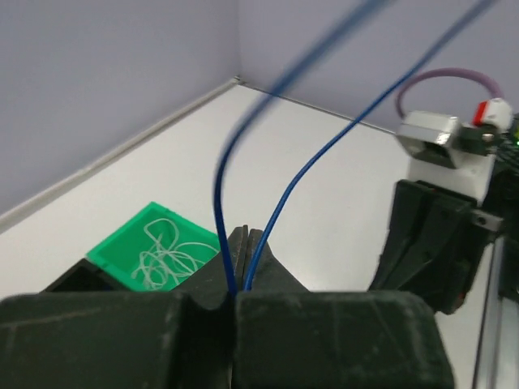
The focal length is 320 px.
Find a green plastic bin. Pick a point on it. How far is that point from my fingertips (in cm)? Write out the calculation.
Where the fingertips would meet: pixel (249, 233), depth ≈ 14.9 cm
Green plastic bin: pixel (159, 247), depth ≈ 47.0 cm
Ahead = object depth − fingertip depth = 47.0 − 14.9 = 32.1 cm
Right of the fingertips ≈ -14.6 cm
Down from the fingertips ≈ 5.6 cm
Distance = √(ahead² + right² + down²) = √(32.1² + (-14.6)² + 5.6²) = 35.7 cm
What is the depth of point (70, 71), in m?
0.551
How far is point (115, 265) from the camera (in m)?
0.437
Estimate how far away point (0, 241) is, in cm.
51.0
